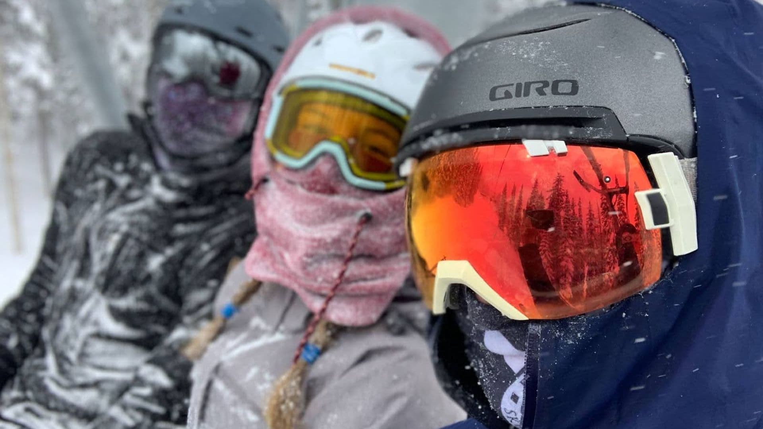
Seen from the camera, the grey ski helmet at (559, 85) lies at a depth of seventeen inches.
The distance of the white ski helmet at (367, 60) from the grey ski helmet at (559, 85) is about ten inches.
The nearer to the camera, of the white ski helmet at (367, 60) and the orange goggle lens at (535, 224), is the orange goggle lens.
